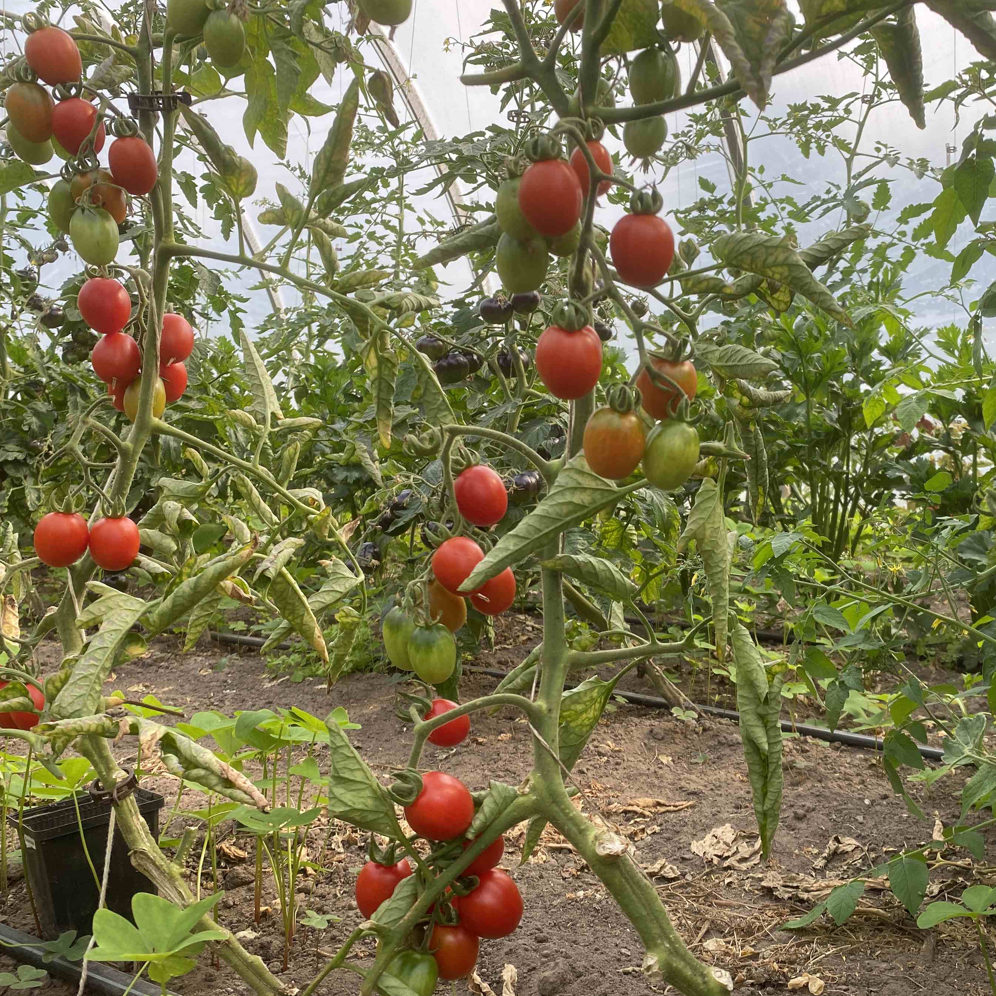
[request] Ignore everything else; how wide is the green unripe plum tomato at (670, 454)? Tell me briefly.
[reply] I'd say 3.6cm.
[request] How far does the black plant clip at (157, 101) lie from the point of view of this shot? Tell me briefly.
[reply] 88.1cm.
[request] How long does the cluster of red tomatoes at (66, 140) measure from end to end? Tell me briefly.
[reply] Estimated 14.9cm.
